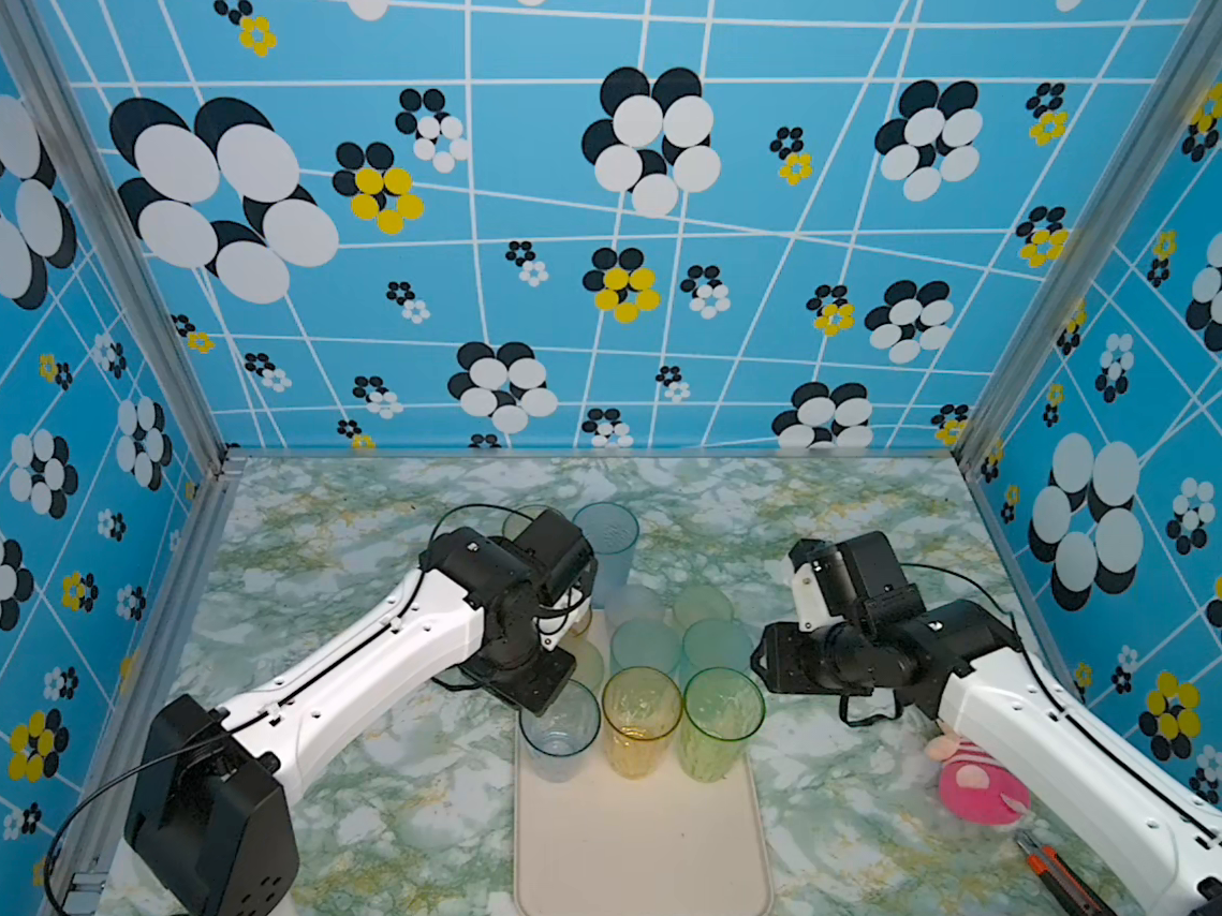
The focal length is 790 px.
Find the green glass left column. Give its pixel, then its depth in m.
(718, 700), 0.830 m
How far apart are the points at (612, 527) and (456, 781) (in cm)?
36.1
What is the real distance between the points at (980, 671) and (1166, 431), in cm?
56.2
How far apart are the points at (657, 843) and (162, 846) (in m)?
0.539
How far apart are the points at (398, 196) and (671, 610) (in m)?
0.605
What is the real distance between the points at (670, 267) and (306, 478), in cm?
61.7
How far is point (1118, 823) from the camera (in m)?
0.456
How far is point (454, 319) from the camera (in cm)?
109.5
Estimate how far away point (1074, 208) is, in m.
0.965
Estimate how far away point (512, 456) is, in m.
1.251
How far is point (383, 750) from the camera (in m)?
0.928
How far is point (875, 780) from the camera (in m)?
0.902
